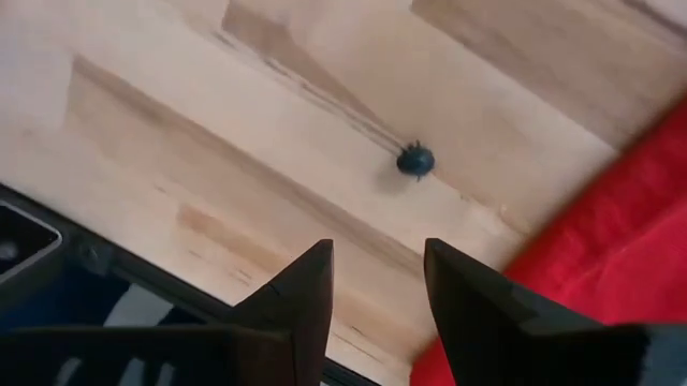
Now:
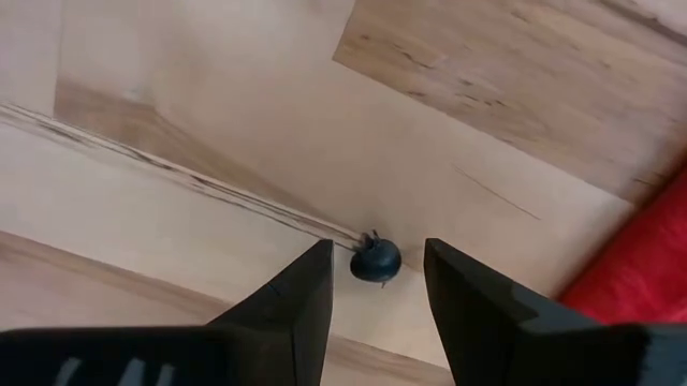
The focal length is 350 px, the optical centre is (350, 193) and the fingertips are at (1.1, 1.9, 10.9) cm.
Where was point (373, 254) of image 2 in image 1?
[415, 152]
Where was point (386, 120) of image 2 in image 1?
[439, 57]
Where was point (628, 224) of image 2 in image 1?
[612, 166]
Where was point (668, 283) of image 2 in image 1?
[635, 211]
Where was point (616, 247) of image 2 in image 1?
[600, 182]
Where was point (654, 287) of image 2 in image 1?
[624, 214]
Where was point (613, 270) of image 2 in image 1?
[594, 199]
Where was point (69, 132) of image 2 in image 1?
[228, 39]
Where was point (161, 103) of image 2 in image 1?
[291, 24]
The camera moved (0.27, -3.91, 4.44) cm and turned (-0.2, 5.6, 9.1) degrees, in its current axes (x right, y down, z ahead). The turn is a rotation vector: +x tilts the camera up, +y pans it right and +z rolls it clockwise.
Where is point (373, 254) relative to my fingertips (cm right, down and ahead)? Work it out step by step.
Same point in image 1: (415, 152)
Lens distortion: small
With the camera's turn undone = (415, 152) rotated by (0.2, -5.6, -9.1) degrees = (373, 144)
Disparity in y = 144 - 254 = -110 px
Pixels from centre = 144 - 193 = -49 px
Depth = (focal length * move down - pixels from centre * move ahead) / disparity = (350 * (-3.91) - (-49) * 4.44) / (-110) = (-1368.5 - (-217.56)) / (-110) = -1150.94 / (-110) = 10.5 cm
Right of the camera = (x - centre x) * depth / focal length = (373 - 350) * 10.5 / 350 = 0.7 cm
Down from the camera = (y - centre y) * depth / focal length = (254 - 193) * 10.5 / 350 = 1.8 cm
Offset = (right, down, depth) - fingertips = (0.7, 1.8, 10.5) - (1.1, 1.9, 10.9) = (-0.4, -0.1, -0.4) cm
Between the fingers? yes
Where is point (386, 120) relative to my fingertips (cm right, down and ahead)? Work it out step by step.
Same point in image 1: (439, 57)
Lens distortion: small
With the camera's turn undone = (439, 57) rotated by (0.2, -5.6, -9.1) degrees = (381, 48)
Disparity in y = 48 - 120 = -72 px
Pixels from centre = 48 - 193 = -145 px
Depth = (focal length * move down - pixels from centre * move ahead) / disparity = (350 * (-3.91) - (-145) * 4.44) / (-72) = (-1368.5 - (-643.8)) / (-72) = -724.7 / (-72) = 10.1 cm
Right of the camera = (x - centre x) * depth / focal length = (386 - 350) * 10.1 / 350 = 1.0 cm
Down from the camera = (y - centre y) * depth / focal length = (120 - 193) * 10.1 / 350 = -2.1 cm
Offset = (right, down, depth) - fingertips = (1.0, -2.1, 10.1) - (1.1, 1.9, 10.9) = (-0.1, -4.0, -0.8) cm
Between the fingers? no
